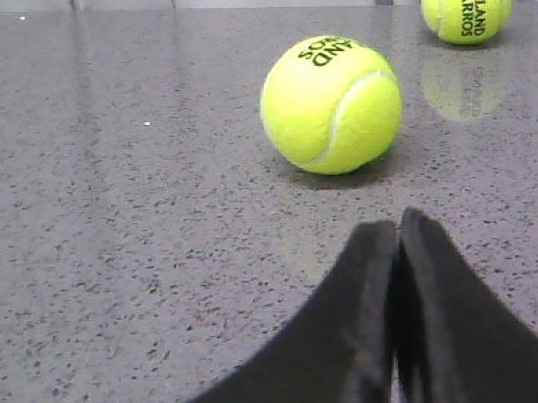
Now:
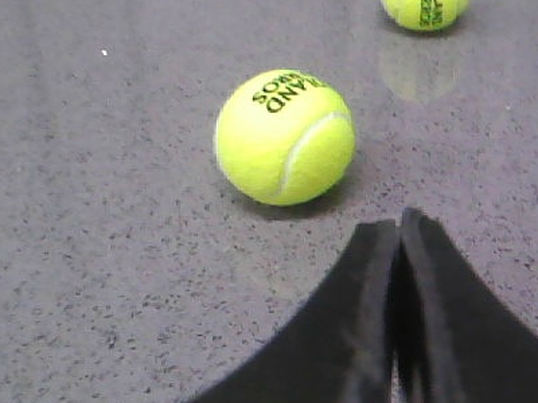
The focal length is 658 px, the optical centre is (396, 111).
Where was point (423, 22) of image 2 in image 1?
[465, 31]
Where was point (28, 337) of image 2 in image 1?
[67, 286]
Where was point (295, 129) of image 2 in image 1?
[342, 82]
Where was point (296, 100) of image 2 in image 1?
[342, 55]
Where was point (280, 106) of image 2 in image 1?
[326, 60]
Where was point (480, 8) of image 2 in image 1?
[522, 27]
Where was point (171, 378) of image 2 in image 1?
[214, 317]
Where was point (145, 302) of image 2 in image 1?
[189, 256]
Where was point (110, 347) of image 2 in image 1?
[152, 292]
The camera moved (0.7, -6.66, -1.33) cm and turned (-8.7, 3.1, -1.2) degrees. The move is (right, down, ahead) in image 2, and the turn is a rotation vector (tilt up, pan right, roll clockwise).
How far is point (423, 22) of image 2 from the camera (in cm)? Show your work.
In image 1: (465, 31)
Lens distortion: small
With the camera's turn undone = (465, 31) rotated by (8.7, -3.1, 1.2) degrees = (433, -71)
Shift in y = -71 - 22 = -93 px
Pixels from centre = -71 - 111 = -182 px
Depth = (focal length * move down - pixels from centre * move ahead) / shift = (658 * (-6.66) - (-182) * (-1.33)) / (-93) = (-4382.28 - 242.06) / (-93) = -4624.34 / (-93) = 49.7 cm
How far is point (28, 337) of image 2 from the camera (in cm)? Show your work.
In image 1: (67, 286)
Lens distortion: small
With the camera's turn undone = (67, 286) rotated by (8.7, -3.1, 1.2) degrees = (29, 179)
Shift in y = 179 - 337 = -158 px
Pixels from centre = 179 - 111 = 68 px
Depth = (focal length * move down - pixels from centre * move ahead) / shift = (658 * (-6.66) - 68 * (-1.33)) / (-158) = (-4382.28 - (-90.44)) / (-158) = -4291.84 / (-158) = 27.2 cm
